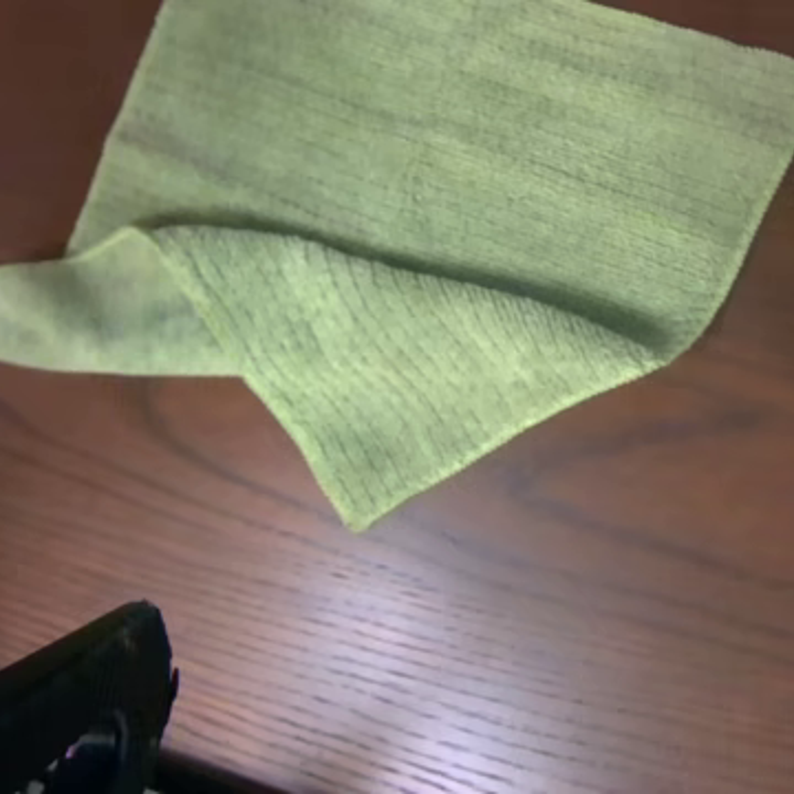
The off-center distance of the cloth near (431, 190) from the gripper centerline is 0.035 m to the left.
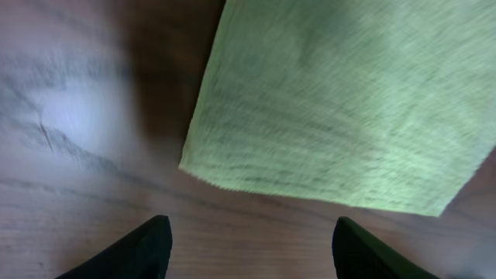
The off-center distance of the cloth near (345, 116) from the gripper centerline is 0.064 m to the right.
